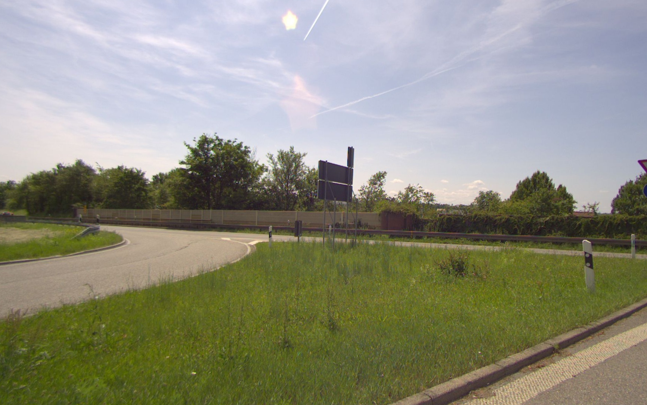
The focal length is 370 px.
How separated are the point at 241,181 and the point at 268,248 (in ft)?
107

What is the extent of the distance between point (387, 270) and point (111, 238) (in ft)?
49.4

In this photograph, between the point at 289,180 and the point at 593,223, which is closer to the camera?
the point at 593,223

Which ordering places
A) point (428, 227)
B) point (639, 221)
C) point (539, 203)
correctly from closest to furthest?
point (639, 221) → point (428, 227) → point (539, 203)

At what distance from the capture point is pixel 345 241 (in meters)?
15.1

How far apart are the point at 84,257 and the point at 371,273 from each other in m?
9.37

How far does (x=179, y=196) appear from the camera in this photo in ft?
147

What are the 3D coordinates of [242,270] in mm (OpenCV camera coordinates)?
(-1941, 1561, 8862)

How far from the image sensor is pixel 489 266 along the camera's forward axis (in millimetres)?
9219

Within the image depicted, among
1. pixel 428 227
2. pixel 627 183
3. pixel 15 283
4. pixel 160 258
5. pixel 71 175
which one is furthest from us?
pixel 71 175

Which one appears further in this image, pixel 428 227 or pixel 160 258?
pixel 428 227

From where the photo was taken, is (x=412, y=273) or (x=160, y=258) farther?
(x=160, y=258)

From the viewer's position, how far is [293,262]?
9.55m

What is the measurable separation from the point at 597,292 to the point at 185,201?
44.0 m

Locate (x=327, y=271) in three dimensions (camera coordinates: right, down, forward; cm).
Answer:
(11, 161, 894)

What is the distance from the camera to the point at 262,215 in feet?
123

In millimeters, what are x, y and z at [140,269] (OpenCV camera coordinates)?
(-4785, 1687, 9796)

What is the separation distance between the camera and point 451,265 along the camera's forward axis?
8040 mm

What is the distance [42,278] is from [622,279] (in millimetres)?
12131

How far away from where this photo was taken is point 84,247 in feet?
47.0

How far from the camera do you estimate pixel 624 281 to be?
6.82m

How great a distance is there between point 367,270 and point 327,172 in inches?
307

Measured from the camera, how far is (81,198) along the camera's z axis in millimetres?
64853
